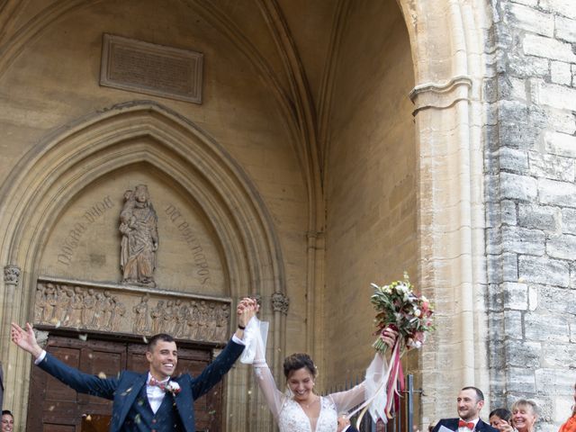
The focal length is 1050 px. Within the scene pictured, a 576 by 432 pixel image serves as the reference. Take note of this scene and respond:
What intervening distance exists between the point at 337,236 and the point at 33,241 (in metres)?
3.86

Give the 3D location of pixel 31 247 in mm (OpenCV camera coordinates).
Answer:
(-3105, 375, 12672)

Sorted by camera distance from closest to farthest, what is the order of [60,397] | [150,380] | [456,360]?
[150,380] < [456,360] < [60,397]

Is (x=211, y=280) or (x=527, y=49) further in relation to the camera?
(x=211, y=280)

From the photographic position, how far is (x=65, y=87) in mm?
13391

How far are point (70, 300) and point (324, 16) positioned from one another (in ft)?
16.6

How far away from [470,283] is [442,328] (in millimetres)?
449

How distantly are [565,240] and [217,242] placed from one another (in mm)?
5629

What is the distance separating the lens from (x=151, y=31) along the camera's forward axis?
14.1 m

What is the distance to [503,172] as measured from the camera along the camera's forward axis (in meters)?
9.34

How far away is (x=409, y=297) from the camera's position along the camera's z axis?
670 cm

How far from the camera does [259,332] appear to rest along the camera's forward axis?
5781 mm

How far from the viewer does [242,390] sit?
13172mm

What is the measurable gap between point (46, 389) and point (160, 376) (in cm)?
746

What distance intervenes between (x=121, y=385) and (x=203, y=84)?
928 cm

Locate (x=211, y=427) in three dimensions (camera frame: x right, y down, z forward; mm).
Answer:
(-945, 2634, 13031)

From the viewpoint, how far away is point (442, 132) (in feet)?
31.7

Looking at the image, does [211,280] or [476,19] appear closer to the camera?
[476,19]

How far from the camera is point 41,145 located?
12.9 meters

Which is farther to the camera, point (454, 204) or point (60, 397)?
point (60, 397)

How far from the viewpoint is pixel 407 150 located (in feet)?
38.7

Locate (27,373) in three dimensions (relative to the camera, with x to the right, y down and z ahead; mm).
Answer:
(-3034, 1839, 12211)

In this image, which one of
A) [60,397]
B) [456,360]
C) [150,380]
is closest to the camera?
[150,380]
